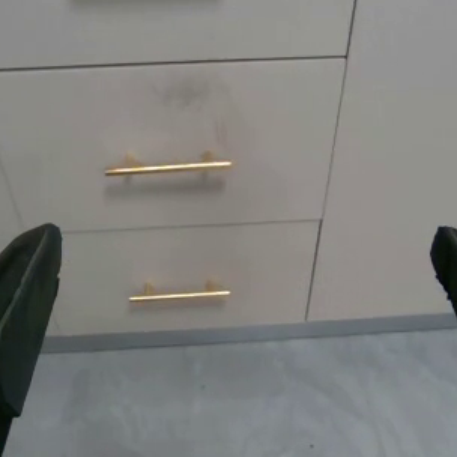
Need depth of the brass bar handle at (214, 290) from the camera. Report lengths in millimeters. 680mm
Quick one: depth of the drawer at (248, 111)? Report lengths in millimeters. 504mm
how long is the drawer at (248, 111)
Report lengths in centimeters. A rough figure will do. 36cm
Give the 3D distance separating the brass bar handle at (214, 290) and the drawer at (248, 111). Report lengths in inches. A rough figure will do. 11in
